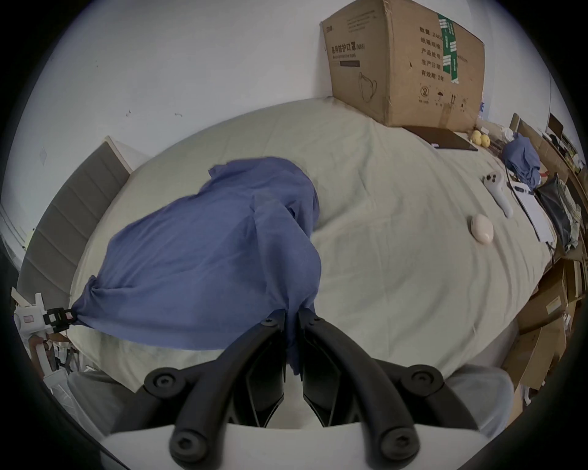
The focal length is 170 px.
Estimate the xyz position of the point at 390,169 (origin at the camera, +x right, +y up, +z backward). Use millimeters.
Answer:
(196, 134, -304)

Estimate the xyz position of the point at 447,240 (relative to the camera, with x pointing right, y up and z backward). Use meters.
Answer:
(0.231, -0.008, -0.196)

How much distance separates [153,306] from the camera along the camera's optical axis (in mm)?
201

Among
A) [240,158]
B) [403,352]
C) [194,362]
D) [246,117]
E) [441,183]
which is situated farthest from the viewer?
[246,117]

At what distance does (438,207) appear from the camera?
0.232 m

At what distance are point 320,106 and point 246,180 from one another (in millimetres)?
622

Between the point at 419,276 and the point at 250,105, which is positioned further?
the point at 250,105

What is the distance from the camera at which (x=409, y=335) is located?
14.5 centimetres

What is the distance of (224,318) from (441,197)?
0.401 m

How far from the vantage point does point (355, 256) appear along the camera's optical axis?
21.5 cm

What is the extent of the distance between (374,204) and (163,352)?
401mm

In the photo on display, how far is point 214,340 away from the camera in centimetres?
17.0

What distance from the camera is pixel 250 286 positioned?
205 millimetres

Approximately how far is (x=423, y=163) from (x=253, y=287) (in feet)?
1.401

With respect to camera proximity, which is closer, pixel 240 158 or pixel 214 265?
pixel 214 265

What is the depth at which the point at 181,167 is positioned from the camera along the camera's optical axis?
1.699 ft

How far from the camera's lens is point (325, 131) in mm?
453

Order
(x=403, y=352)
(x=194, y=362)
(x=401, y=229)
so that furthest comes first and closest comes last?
1. (x=401, y=229)
2. (x=194, y=362)
3. (x=403, y=352)

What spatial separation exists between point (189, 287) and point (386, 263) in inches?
10.72

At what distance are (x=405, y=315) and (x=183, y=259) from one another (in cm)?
32.6

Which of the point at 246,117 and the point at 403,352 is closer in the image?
the point at 403,352

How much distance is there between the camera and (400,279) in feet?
0.607

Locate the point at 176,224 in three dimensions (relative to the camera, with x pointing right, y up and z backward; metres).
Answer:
(-0.240, 0.022, -0.302)
